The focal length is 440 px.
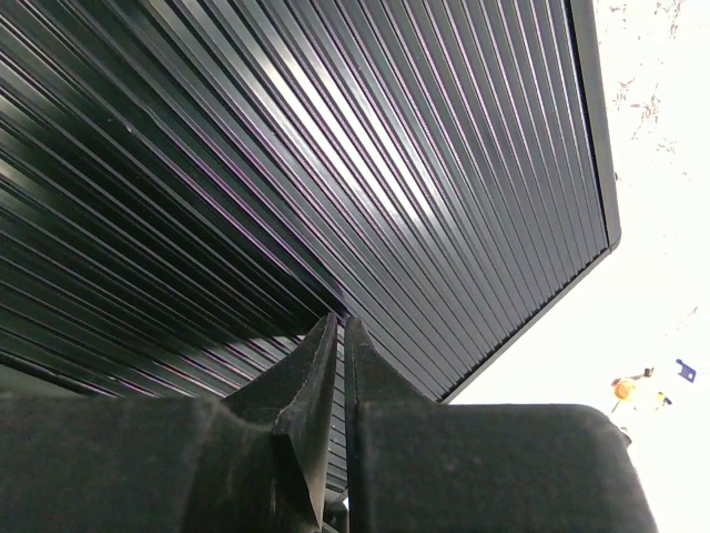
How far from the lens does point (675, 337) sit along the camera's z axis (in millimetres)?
506

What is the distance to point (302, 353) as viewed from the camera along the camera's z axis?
10.7 cm

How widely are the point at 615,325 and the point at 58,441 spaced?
481 millimetres

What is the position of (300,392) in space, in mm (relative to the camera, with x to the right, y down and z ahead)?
(-11, 23, 83)

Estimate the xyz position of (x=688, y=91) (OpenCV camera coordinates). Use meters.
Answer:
(0.220, -0.120, 0.287)

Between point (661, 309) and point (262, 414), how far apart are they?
1.705 feet

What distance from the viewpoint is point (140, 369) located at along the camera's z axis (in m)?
0.127

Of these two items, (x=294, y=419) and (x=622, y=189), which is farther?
(x=622, y=189)

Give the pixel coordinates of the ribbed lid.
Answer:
[334, 167]

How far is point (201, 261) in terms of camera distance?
12.2 cm

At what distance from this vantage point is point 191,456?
0.033 metres

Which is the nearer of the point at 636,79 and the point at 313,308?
the point at 313,308

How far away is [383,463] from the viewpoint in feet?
0.103

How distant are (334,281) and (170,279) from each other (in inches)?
2.03

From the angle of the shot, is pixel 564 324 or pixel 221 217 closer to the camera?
pixel 221 217

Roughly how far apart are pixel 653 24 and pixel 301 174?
0.243 meters

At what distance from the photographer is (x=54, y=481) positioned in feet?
0.100

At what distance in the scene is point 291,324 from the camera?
0.481 ft
